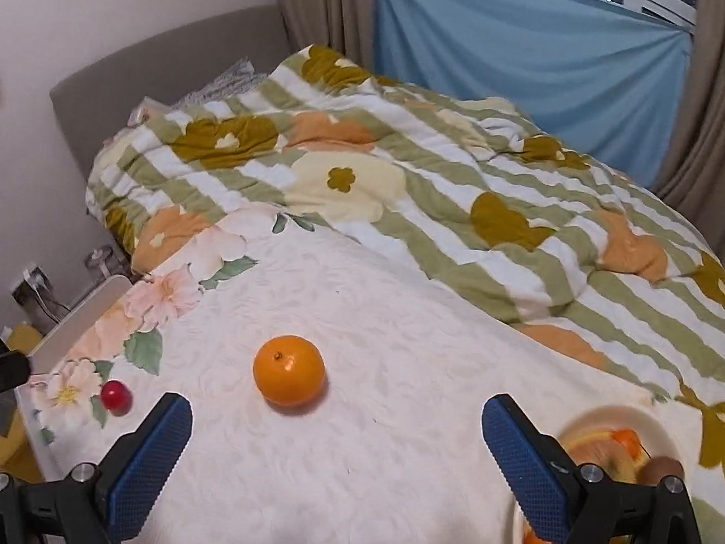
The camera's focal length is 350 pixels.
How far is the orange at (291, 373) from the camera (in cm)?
27.7
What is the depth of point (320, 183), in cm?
76.5
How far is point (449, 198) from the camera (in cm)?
68.7
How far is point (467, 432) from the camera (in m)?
0.259
